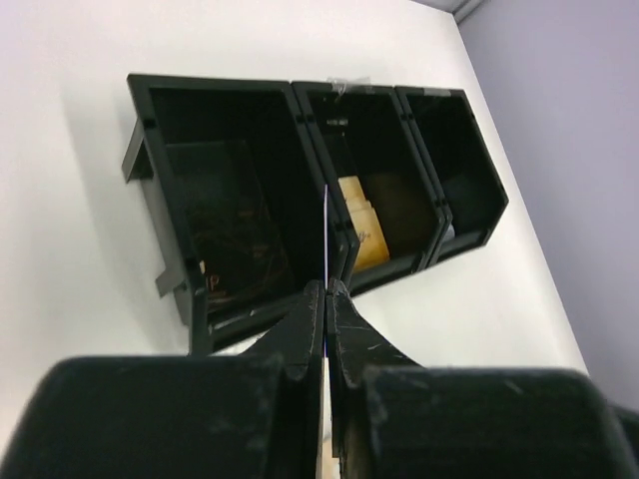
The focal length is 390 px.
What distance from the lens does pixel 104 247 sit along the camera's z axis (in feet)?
0.889

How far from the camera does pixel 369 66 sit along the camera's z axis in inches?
19.58

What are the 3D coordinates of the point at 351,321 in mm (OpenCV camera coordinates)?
(7, 21, 101)

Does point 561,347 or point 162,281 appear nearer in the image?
point 162,281

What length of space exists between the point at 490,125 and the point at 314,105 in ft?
1.332

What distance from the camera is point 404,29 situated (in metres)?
0.571

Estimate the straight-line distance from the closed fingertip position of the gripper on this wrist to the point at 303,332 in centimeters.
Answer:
5.7

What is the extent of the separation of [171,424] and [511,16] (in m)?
0.786

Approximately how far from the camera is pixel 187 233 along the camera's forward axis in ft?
0.747

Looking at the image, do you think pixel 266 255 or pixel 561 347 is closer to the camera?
pixel 266 255

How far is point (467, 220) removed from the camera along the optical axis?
1.527 ft

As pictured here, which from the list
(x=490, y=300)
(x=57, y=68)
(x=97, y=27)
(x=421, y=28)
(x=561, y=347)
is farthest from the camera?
(x=421, y=28)

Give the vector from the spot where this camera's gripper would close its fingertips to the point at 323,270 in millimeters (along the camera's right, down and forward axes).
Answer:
(-1, 5, 157)

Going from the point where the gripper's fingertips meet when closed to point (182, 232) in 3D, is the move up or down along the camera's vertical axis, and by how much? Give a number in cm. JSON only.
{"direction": "up", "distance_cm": 2.4}

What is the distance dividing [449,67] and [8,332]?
2.072 ft

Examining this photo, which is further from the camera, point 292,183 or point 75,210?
point 292,183

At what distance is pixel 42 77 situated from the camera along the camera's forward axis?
281mm

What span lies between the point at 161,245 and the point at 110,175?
65 mm

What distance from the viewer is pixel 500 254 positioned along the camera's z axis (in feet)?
1.741

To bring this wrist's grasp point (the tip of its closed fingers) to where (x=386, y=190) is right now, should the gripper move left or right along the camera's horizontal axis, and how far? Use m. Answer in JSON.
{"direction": "right", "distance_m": 0.063}

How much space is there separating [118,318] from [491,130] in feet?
1.943

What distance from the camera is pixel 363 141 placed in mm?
410

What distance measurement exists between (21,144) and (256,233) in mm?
174

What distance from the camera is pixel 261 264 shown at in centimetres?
32.5

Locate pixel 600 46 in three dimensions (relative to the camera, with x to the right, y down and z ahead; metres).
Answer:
(0.393, -0.276, 0.550)

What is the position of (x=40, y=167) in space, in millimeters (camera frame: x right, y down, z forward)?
(-194, -50, 264)

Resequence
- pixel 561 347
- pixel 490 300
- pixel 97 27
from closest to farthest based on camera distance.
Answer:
pixel 97 27
pixel 490 300
pixel 561 347
